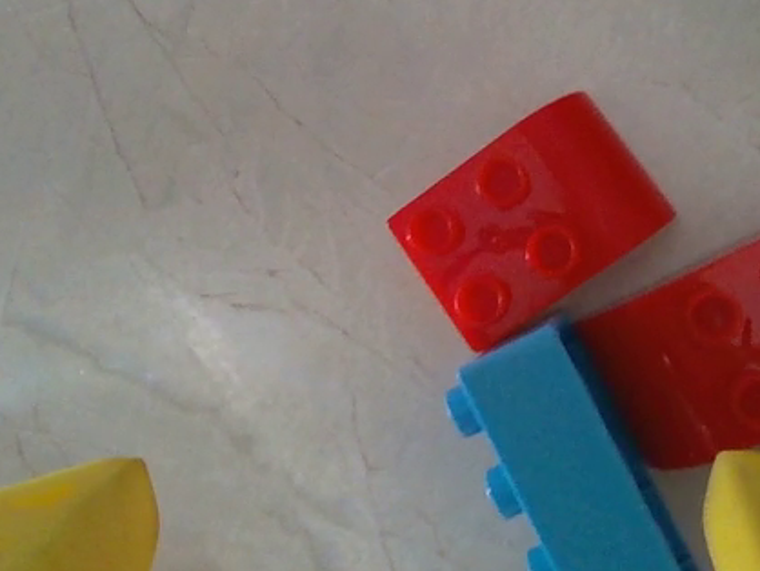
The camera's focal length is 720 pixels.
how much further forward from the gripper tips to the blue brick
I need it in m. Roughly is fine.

0.02 meters forward.

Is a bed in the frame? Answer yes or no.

no

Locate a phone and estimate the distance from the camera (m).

I don't see the phone anywhere in the frame.

